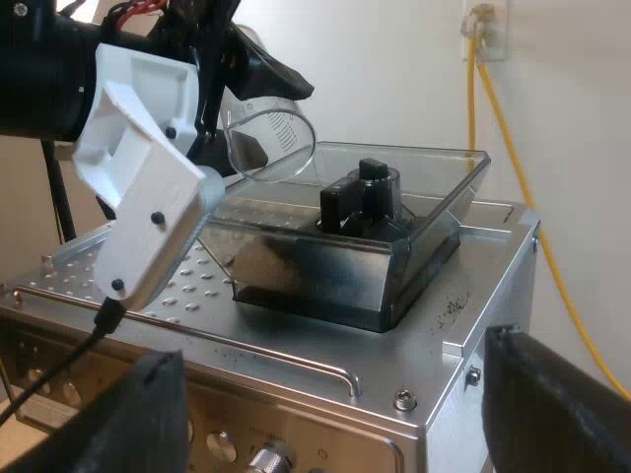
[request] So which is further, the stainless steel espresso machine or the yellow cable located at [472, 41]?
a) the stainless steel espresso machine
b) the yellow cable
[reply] b
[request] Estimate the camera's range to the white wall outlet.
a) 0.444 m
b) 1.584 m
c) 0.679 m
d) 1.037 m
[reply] d
